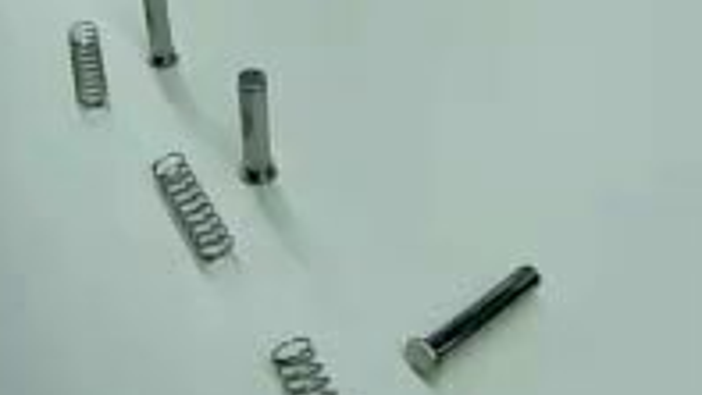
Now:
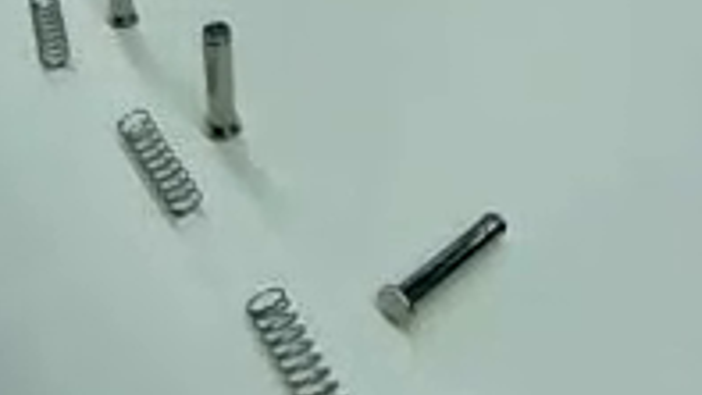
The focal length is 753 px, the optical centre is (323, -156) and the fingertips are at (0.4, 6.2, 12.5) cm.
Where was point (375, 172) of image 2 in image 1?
[409, 220]
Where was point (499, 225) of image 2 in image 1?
[533, 278]
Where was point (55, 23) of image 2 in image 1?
[94, 62]
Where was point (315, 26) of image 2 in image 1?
[353, 64]
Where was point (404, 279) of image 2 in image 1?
[432, 332]
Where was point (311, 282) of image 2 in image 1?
[338, 333]
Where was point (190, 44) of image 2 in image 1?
[227, 88]
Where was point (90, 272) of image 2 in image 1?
[118, 312]
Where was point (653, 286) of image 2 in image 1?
[685, 340]
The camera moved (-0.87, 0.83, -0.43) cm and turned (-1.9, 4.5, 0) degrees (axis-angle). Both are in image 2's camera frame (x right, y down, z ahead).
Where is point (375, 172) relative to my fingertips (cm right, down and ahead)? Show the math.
Match in image 1: (409, 220)
Lens distortion: too large to triangulate
Depth by eye ≈ 29.3 cm
Right of the camera ≈ 2.2 cm
Down from the camera ≈ 13.7 cm
From the fingertips = (right, down, depth) − fingertips = (2.2, 13.7, 29.3) − (0.4, 6.2, 12.5) = (1.8, 7.5, 16.8) cm
Between the fingers? no
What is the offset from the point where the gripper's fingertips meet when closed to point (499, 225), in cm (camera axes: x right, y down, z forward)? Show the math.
Match in image 1: (533, 278)
Lens distortion: too large to triangulate
Depth by eye ≈ 25.8 cm
Right of the camera ≈ 6.8 cm
Down from the camera ≈ 14.7 cm
From the fingertips = (right, down, depth) − fingertips = (6.8, 14.7, 25.8) − (0.4, 6.2, 12.5) = (6.4, 8.5, 13.3) cm
Between the fingers? no
